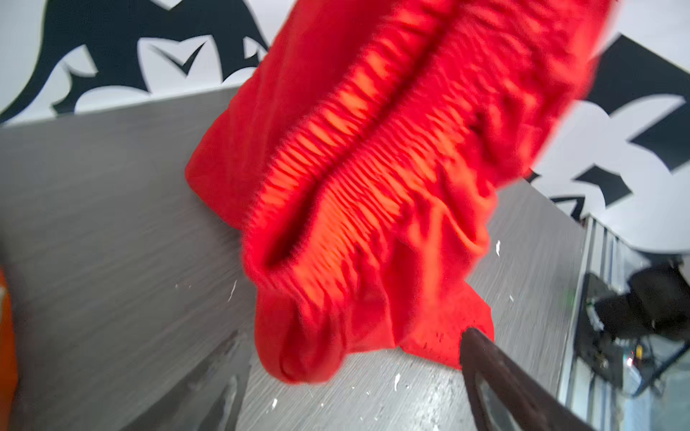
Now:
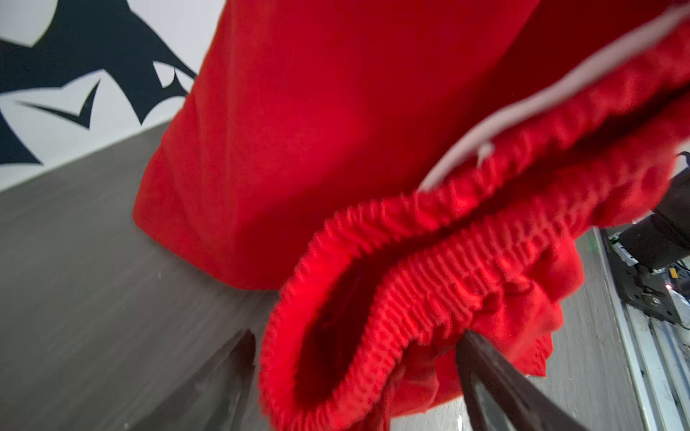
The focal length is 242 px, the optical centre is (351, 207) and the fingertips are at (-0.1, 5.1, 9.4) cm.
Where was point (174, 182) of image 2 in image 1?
[227, 138]
